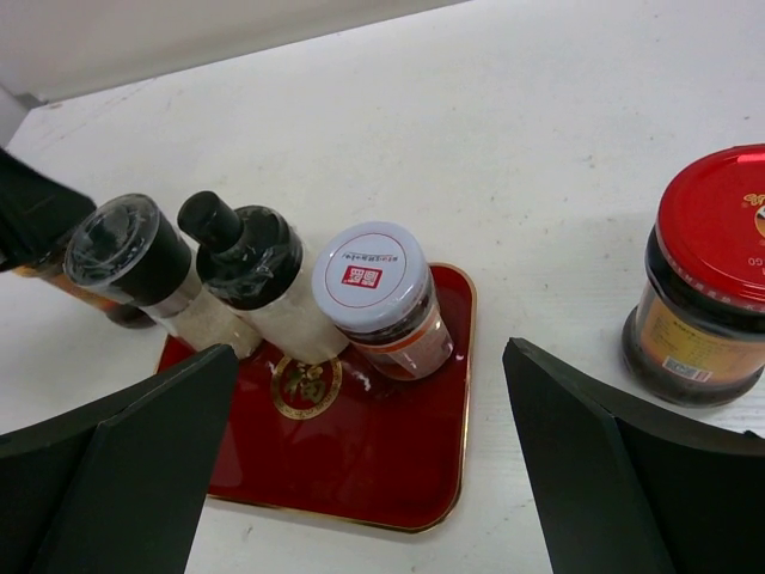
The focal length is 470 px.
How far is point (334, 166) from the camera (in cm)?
43.4
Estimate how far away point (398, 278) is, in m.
0.234
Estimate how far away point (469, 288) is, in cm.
30.9
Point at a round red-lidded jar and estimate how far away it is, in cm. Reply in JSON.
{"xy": [695, 331], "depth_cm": 18.7}
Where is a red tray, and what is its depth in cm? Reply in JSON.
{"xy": [332, 439], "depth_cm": 30.8}
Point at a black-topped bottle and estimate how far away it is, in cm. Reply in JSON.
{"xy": [254, 263], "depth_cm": 24.7}
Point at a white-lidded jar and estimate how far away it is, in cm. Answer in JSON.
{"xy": [373, 280], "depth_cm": 23.8}
